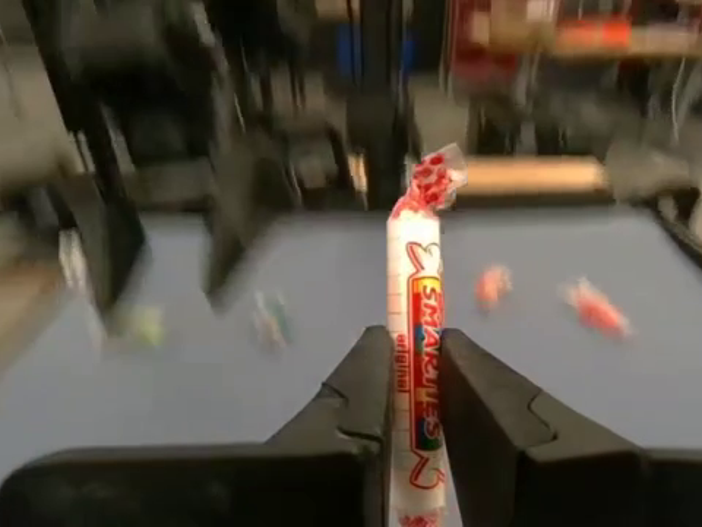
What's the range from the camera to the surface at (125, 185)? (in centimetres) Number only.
25.1
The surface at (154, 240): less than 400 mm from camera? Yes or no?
no
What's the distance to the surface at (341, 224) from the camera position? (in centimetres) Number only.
62.6
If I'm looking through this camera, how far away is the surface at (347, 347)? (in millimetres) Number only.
433
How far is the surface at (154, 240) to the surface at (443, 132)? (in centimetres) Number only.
286.1
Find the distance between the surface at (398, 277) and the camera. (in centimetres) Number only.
10.1
